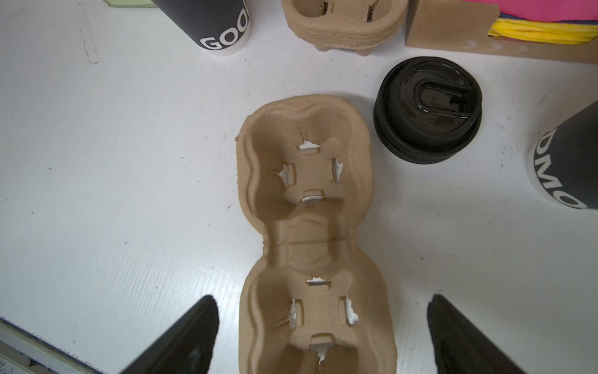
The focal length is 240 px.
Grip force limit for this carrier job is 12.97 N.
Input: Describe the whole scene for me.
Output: A white tabletop seen from above has a brown two-cup carrier in the middle, empty, with a second one partly in view at the top. Black lids sit to its right, and dark cups with white lettering are at the top left and right edge. A cardboard box with pink and yellow items is in the top right corner, and two dark gripper fingers show at the bottom.
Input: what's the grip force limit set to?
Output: 12.97 N
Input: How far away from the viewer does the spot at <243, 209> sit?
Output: 0.19 m
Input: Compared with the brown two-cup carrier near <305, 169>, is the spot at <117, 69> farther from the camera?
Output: yes
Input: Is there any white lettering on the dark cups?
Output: Yes, both dark cups have white letters near one end.
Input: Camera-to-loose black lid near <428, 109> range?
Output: 0.19 m
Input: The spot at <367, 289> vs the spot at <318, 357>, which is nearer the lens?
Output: the spot at <367, 289>
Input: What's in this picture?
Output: A brown molded cup carrier lies on a white table, with black lids, dark cups and part of another carrier around it.
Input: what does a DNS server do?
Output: Translates domain names into IP addresses
